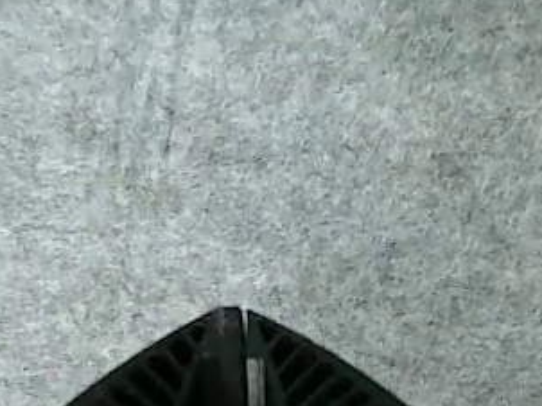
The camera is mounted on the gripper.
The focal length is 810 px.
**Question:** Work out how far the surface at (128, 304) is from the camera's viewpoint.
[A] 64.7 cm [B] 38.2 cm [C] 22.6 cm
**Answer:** C

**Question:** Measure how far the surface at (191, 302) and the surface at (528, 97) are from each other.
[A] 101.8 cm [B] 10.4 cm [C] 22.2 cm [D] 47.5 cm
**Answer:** B

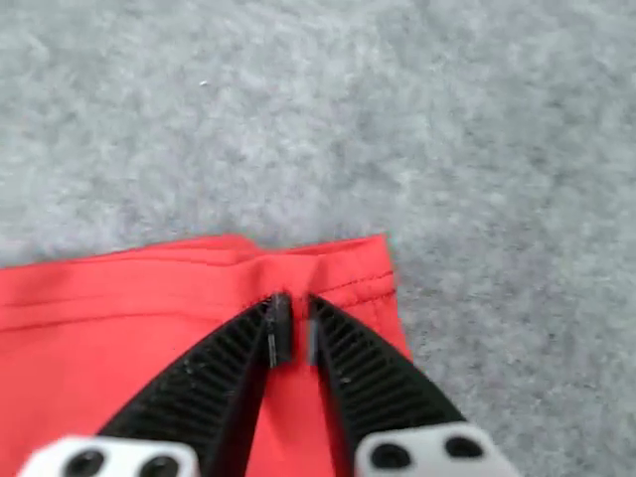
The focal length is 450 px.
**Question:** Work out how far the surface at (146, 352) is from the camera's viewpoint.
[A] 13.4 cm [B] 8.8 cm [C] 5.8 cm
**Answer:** A

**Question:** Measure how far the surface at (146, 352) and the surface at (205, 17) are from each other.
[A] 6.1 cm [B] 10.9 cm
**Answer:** B

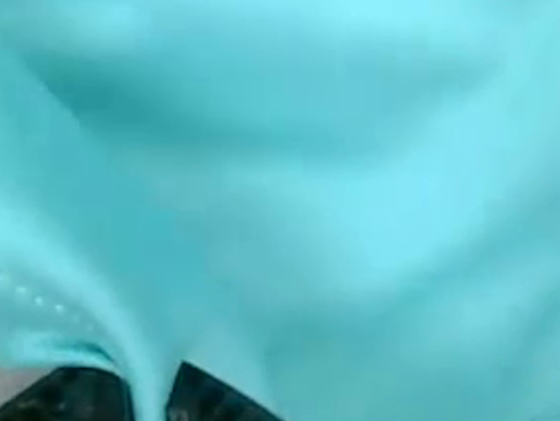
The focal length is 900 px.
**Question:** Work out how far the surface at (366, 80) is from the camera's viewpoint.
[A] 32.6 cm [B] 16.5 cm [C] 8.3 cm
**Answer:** B

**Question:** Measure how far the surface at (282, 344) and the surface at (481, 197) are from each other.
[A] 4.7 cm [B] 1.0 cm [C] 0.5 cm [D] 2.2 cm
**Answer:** A

